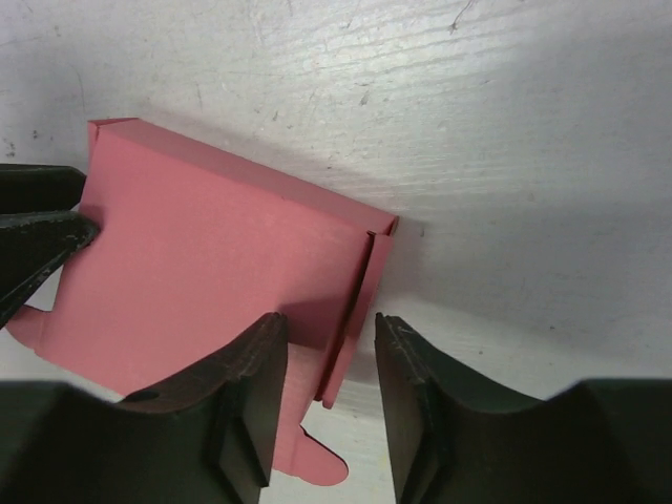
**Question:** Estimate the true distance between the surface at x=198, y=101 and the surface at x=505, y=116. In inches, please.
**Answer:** 4.7 inches

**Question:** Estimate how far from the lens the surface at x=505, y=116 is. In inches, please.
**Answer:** 5.1 inches

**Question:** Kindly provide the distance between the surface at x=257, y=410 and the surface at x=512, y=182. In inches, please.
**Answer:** 4.2 inches

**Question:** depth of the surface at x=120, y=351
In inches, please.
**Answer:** 6.8 inches

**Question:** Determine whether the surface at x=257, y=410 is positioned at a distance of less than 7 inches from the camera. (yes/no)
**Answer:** yes

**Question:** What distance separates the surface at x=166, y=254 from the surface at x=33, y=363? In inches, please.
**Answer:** 9.1 inches

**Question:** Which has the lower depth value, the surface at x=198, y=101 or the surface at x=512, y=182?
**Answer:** the surface at x=512, y=182

